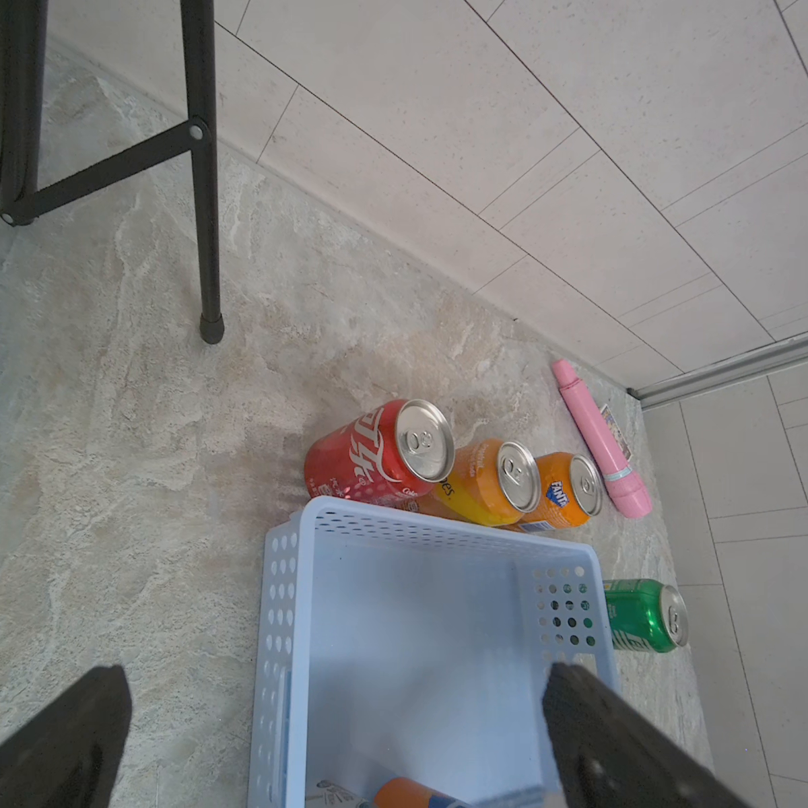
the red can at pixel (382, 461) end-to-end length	117 mm
